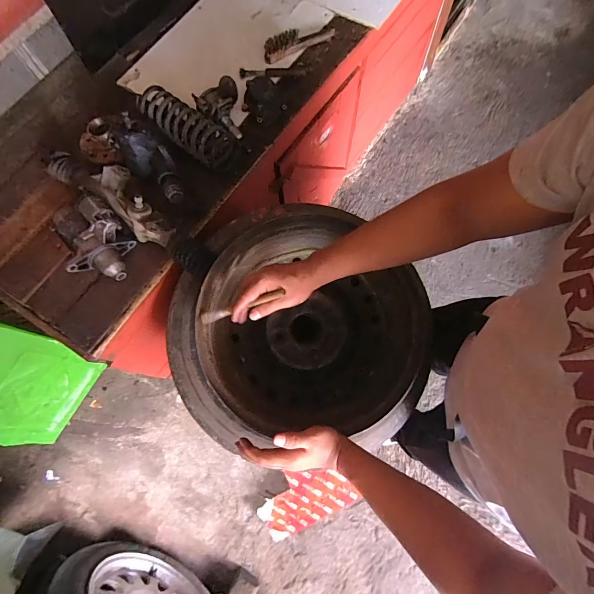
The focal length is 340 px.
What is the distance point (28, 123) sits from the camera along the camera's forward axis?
87.6 centimetres

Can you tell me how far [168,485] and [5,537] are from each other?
18.52 inches

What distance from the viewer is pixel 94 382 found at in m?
1.292

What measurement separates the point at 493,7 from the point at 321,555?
2.644 metres

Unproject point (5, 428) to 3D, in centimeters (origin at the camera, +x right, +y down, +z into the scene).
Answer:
(-89.2, 40.3, 104.3)

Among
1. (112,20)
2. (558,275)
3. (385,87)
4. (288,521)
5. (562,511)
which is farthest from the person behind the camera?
(385,87)

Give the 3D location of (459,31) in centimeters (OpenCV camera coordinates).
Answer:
(81.1, -132.9, 170.8)

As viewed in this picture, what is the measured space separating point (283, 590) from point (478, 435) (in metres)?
1.248

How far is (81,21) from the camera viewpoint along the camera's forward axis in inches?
32.94

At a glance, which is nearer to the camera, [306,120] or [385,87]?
[306,120]

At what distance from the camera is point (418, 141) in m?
1.591

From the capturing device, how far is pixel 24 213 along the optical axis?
783mm

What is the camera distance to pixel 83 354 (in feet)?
2.375

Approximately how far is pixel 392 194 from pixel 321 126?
62.5 centimetres

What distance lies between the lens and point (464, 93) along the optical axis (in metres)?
1.672

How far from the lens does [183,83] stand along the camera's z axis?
95.0 cm

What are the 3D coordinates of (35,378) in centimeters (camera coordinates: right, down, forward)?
(-81.9, 25.6, 107.1)

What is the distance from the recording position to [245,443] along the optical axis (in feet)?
1.623

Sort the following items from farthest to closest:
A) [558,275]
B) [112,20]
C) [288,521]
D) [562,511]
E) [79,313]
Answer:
[288,521]
[112,20]
[79,313]
[558,275]
[562,511]

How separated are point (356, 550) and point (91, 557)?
87.7 centimetres

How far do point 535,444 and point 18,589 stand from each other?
121.3cm

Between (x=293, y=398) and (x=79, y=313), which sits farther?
(x=79, y=313)

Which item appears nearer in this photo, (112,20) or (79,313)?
(79,313)
